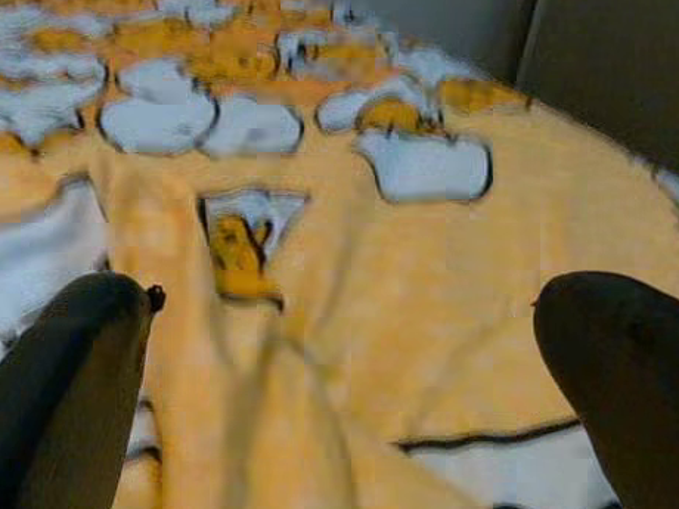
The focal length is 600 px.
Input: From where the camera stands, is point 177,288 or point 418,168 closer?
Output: Point 177,288 is closer.
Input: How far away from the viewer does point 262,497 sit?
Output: Somewhere near 0.191 meters.
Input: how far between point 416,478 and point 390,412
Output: Roughly 0.038 meters in a straight line.
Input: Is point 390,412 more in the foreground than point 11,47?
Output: yes
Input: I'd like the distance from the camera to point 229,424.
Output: It's roughly 0.204 meters from the lens.
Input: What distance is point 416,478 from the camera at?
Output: I'd say 0.230 meters.
